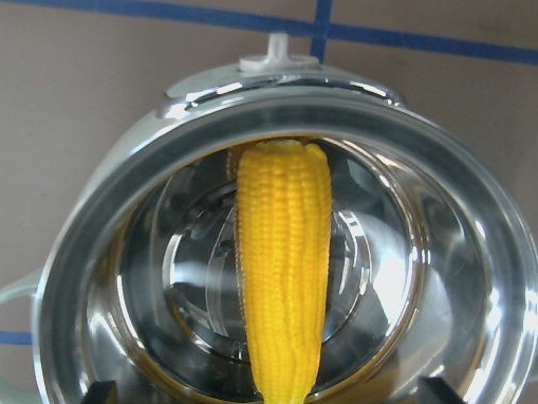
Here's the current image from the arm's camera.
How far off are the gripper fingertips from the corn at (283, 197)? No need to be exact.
Close to 104 mm.

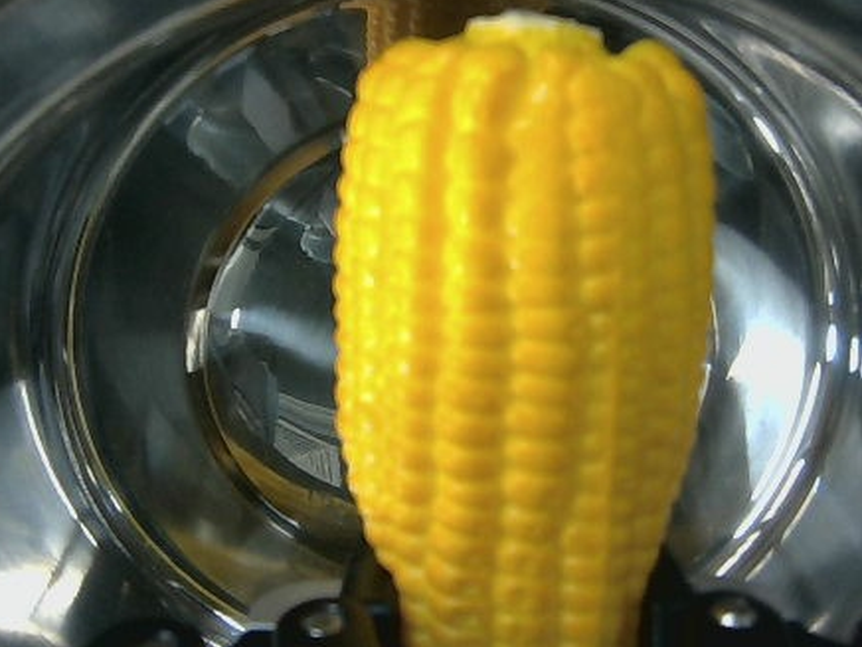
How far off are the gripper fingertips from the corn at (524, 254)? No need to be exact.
Close to 76 mm.

